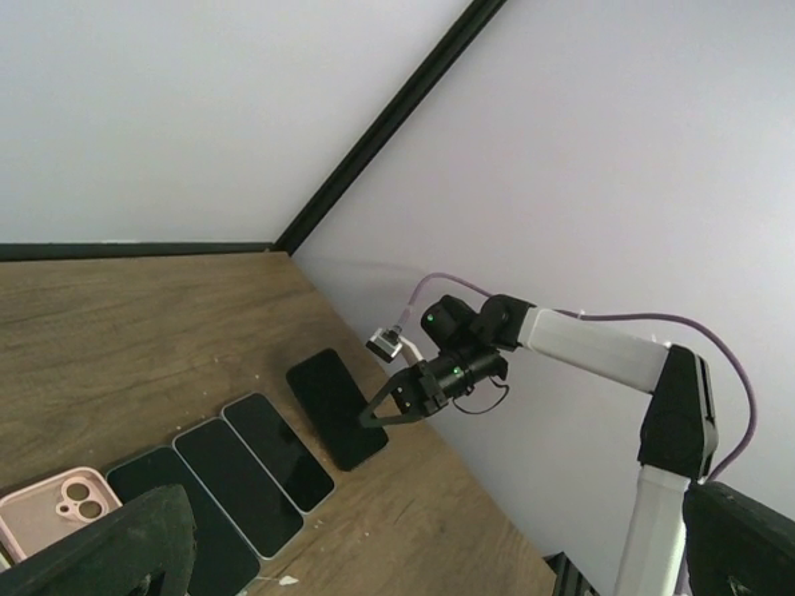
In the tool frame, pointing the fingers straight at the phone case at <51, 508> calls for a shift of 28.5 cm to the left and 21.4 cm down.
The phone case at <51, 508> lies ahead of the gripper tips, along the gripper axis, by 22.0 cm.
